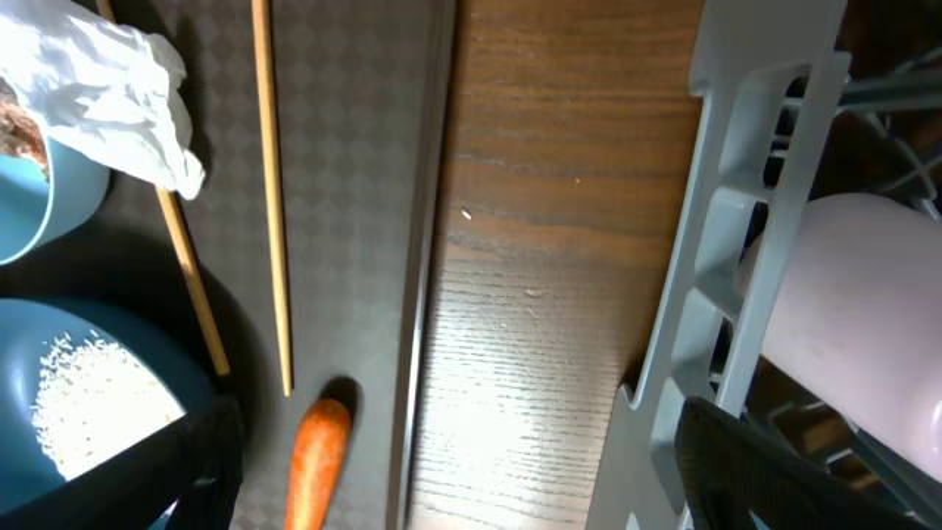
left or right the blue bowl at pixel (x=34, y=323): left
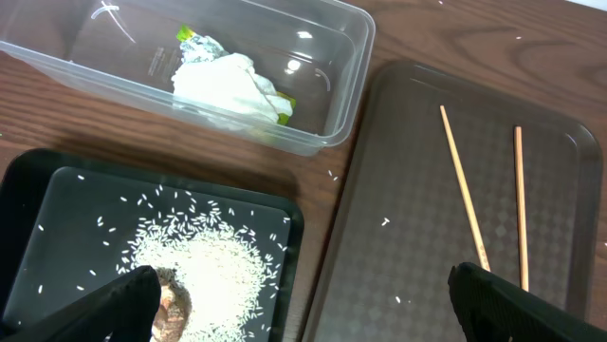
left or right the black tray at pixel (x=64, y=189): left
